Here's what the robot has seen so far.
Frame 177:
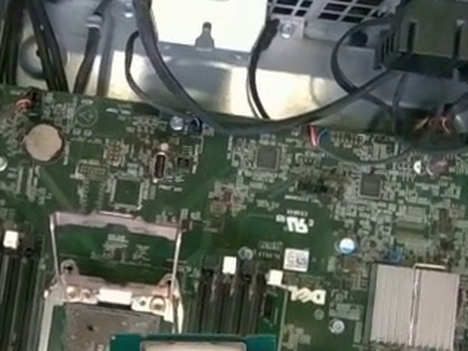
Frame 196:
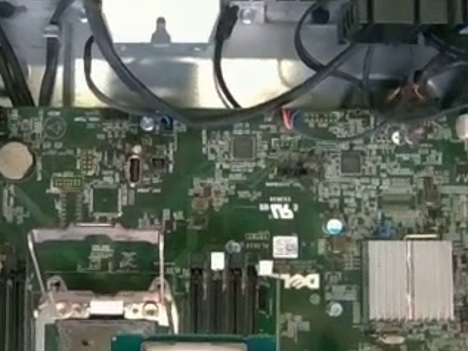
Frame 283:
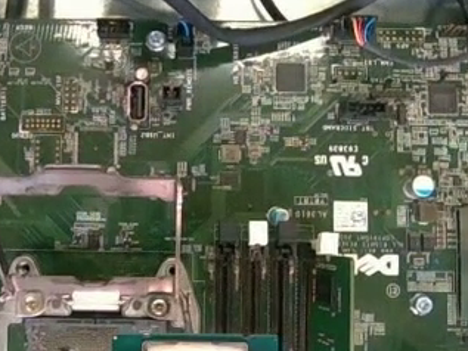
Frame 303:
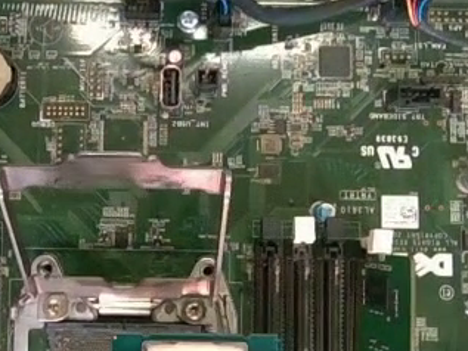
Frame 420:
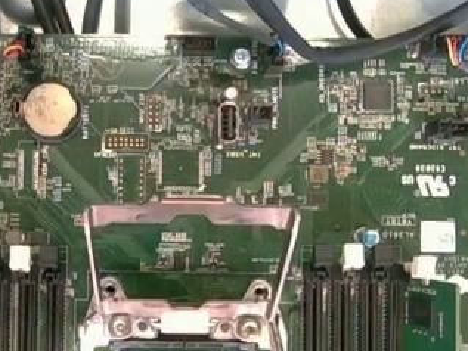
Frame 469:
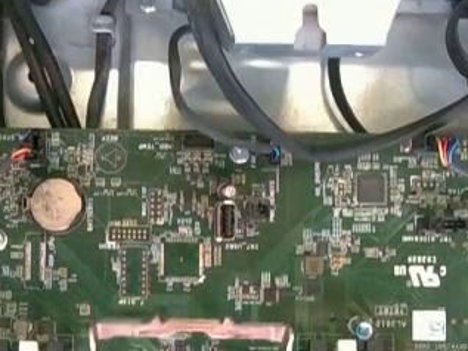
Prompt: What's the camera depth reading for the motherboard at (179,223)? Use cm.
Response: 22.7 centimetres

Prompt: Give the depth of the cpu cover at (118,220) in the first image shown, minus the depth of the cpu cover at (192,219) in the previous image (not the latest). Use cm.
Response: 10.0 centimetres

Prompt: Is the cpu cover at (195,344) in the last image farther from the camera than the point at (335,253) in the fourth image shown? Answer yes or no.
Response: yes

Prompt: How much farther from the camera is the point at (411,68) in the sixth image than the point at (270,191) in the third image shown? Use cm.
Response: 3.4 centimetres

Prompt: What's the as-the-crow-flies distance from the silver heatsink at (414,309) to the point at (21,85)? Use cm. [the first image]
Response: 25.2 centimetres

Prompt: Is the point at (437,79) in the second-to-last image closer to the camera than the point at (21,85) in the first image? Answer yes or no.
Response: yes

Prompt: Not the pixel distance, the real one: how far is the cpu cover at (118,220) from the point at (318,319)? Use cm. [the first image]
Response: 12.0 centimetres

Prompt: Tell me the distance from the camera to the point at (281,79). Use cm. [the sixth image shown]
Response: 25.1 centimetres

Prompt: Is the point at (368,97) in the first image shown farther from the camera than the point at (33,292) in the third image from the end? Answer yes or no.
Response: yes

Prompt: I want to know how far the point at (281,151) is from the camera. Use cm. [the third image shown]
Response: 22.6 centimetres

